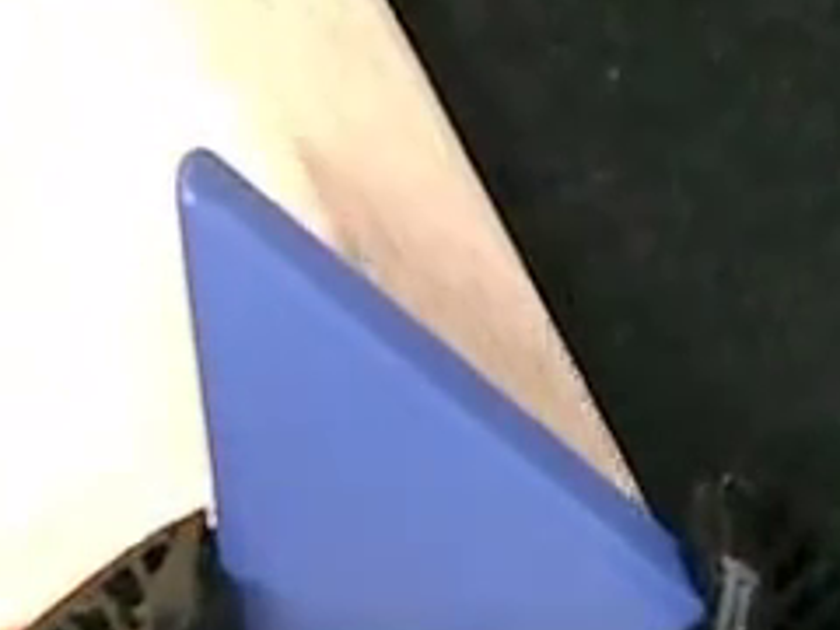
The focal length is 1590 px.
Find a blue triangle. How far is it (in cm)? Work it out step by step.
Location: (449, 586)
Edge pixels: (223, 549), (622, 496)
Span in the image = sqrt((622 - 223)**2 + (549 - 496)**2) = 403 px
Real span ~ 3.0 cm
Distance from the camera = focal length * real span / span in the image = 1590 * 3.0 / 403 = 11.8 cm
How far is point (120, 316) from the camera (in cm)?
13.3
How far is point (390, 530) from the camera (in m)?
0.116
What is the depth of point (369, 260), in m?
0.131
